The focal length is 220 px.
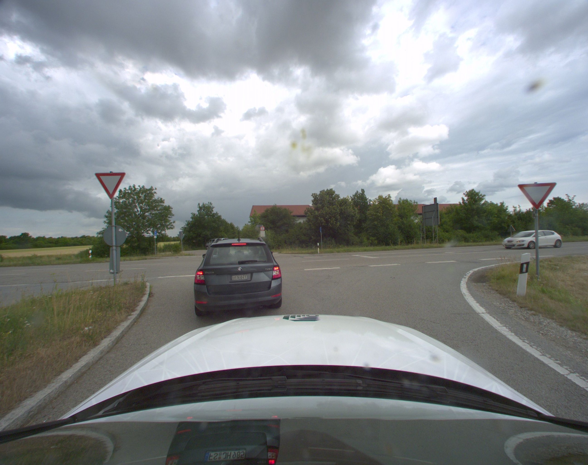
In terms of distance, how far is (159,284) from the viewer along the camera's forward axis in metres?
7.24

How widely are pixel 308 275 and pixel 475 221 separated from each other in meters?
36.3

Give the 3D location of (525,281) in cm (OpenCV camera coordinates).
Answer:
(612, 134, 592)

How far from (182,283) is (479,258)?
544 inches

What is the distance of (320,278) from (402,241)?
2720cm

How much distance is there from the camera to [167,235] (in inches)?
1210

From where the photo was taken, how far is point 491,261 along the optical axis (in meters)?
10.2

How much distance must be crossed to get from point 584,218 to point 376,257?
158 feet

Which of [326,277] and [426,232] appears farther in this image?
[426,232]

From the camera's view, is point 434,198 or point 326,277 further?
point 434,198

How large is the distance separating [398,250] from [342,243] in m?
12.9

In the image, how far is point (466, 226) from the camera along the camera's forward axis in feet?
119

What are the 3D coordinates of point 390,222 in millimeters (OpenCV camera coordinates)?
(13419, -1255, 32028)

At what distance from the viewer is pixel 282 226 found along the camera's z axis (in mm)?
36466

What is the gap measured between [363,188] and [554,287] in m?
36.0

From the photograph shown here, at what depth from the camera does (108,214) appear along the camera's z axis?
82.7 feet

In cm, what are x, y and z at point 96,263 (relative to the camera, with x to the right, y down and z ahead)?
(-1680, 262, 1838)

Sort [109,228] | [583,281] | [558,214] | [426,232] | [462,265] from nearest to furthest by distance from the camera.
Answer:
1. [583,281]
2. [462,265]
3. [109,228]
4. [426,232]
5. [558,214]

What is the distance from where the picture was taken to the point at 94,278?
9.10 m

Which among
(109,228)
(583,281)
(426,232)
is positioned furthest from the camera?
(426,232)

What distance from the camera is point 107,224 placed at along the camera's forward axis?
2379 cm

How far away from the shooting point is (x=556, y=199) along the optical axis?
37882 millimetres

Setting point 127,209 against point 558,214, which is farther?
point 558,214
